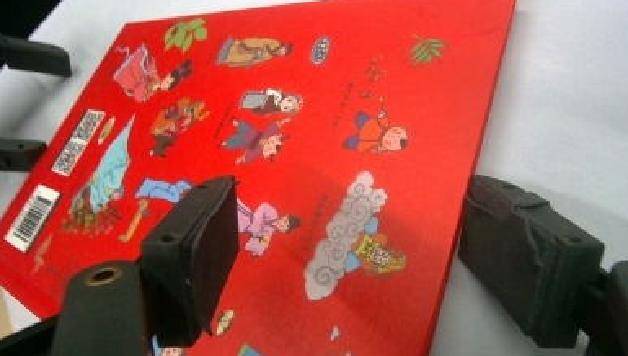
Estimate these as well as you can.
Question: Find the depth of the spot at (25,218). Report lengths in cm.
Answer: 21.0cm

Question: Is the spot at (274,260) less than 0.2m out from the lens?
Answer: yep

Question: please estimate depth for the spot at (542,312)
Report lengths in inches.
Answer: 2.6in

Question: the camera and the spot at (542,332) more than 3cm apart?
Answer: yep

